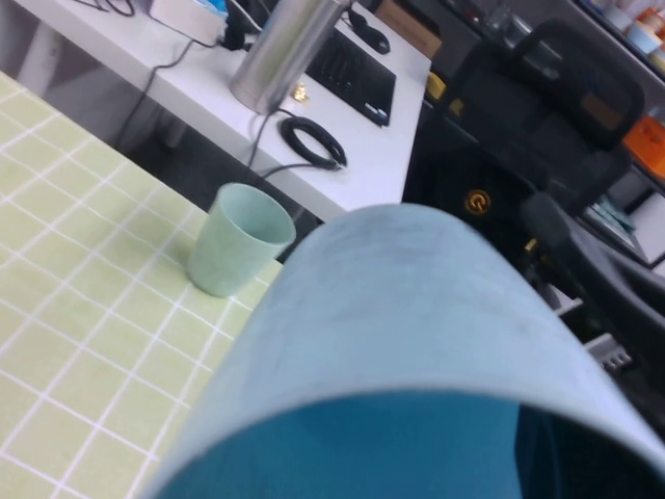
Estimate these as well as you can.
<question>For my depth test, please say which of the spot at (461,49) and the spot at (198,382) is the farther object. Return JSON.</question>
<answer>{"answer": "spot at (461,49)"}</answer>
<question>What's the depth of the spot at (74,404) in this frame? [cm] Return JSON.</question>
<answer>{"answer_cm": 45.7}</answer>
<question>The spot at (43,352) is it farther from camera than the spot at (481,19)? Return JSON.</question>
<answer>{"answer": false}</answer>
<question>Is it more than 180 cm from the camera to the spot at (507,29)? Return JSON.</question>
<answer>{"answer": true}</answer>
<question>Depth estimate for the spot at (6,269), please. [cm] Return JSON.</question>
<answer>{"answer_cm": 51.2}</answer>
